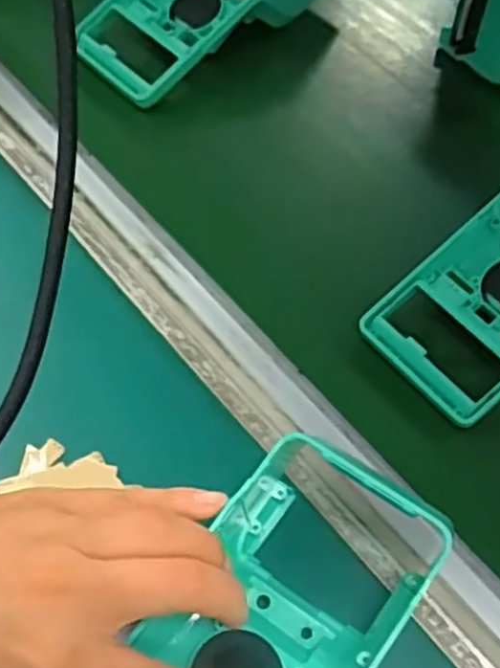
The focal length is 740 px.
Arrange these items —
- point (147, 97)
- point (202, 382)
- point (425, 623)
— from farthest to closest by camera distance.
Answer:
point (147, 97) > point (202, 382) > point (425, 623)

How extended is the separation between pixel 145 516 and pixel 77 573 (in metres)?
0.030

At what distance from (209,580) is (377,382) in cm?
17.6

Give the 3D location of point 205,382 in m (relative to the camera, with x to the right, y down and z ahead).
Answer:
(-0.023, 0.026, 0.377)

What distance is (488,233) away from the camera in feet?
1.337

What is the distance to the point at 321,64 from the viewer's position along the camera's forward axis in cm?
52.6

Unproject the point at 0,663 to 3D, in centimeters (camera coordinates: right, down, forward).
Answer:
(-7.9, 10.4, 22.1)

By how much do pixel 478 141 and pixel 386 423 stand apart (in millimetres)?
219

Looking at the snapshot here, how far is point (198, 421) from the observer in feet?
1.192

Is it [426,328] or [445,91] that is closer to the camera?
[426,328]

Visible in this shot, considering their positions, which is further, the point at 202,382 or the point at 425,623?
the point at 202,382

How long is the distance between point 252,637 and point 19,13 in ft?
1.528

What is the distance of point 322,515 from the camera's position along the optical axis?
0.334 meters

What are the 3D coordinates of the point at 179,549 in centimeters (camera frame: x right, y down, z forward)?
(-2.4, 7.4, 24.6)

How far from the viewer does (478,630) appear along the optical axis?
305 millimetres

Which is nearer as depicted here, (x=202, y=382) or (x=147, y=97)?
(x=202, y=382)

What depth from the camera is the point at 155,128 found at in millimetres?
493

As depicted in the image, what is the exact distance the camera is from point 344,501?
33.8 cm

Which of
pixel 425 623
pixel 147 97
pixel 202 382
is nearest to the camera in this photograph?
pixel 425 623

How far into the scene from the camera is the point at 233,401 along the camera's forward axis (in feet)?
1.211

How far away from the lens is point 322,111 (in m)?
0.510

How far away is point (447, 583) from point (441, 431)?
84mm

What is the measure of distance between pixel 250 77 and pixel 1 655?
1.325ft
